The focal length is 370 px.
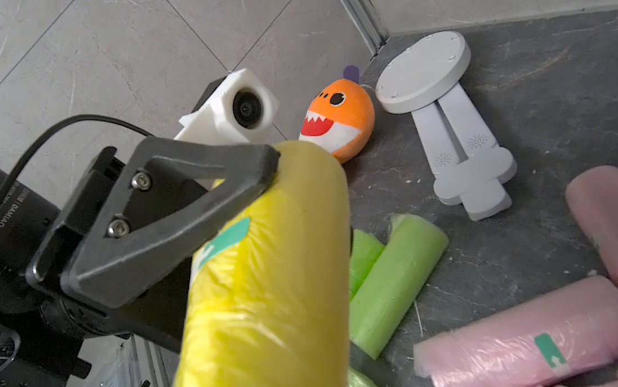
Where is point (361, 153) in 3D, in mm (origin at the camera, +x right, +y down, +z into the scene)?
(76, -58, 589)

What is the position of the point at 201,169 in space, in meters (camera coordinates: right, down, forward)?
(-0.039, -0.008, 0.128)

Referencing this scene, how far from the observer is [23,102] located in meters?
0.539

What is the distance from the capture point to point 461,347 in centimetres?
29.7

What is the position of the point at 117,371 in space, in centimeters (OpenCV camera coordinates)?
(-35.4, 30.5, 65.4)

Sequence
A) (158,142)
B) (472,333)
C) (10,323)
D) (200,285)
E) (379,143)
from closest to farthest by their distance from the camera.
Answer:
(200,285), (158,142), (10,323), (472,333), (379,143)

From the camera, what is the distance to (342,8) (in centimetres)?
78.4

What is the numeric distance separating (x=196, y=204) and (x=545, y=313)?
27.1 cm

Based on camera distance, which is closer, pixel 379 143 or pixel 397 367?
pixel 397 367

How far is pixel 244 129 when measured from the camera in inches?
8.06

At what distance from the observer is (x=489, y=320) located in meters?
0.304

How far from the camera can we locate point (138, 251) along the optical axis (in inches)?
4.32

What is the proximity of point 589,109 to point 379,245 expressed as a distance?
0.784 feet

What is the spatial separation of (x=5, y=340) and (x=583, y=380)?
1.221ft

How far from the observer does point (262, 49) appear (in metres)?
0.718

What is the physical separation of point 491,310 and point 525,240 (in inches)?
2.76

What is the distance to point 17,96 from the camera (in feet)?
1.750

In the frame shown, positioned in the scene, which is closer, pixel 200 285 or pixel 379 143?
pixel 200 285

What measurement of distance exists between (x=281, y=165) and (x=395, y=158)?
442 mm

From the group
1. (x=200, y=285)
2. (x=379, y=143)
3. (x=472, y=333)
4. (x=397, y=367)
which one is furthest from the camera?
(x=379, y=143)

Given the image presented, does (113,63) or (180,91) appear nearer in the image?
(113,63)

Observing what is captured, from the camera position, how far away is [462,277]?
377 millimetres

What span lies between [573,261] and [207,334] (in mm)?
348
